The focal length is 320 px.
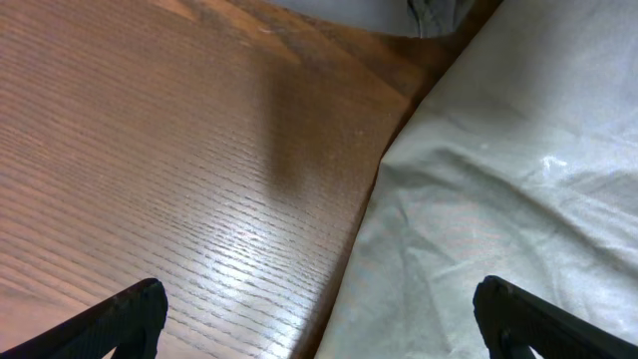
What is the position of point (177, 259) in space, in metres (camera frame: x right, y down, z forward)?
(-0.084, 0.047, 0.189)

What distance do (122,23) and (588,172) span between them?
0.27 m

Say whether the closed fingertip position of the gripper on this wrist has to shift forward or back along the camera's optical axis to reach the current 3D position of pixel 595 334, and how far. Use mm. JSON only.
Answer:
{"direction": "back", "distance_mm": 35}

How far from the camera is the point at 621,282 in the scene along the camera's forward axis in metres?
0.19

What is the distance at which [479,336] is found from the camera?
0.20 m

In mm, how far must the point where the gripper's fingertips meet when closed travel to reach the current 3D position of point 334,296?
104

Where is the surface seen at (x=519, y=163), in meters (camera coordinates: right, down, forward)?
(0.113, -0.010, 0.183)

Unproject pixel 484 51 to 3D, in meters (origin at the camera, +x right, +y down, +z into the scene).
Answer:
(0.089, -0.070, 0.174)

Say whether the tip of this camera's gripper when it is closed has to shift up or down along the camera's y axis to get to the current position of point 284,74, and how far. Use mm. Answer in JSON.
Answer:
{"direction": "up", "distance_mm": 91}

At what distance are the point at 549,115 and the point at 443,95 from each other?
0.06 meters

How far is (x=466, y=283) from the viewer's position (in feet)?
0.63

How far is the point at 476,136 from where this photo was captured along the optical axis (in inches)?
7.10

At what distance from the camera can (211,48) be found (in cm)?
17.4

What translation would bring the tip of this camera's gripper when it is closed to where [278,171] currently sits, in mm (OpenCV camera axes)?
(-23, -39, 87)

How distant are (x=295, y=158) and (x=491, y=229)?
4.77 inches

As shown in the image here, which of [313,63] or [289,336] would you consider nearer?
[313,63]

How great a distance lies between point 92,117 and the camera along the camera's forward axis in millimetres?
178

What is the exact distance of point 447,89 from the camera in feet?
0.58

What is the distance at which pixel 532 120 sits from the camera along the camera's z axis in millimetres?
179

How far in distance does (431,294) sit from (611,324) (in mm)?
113

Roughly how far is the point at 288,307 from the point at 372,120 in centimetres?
12.0

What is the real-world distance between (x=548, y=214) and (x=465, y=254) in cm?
5.3

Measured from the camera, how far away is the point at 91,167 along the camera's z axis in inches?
7.13
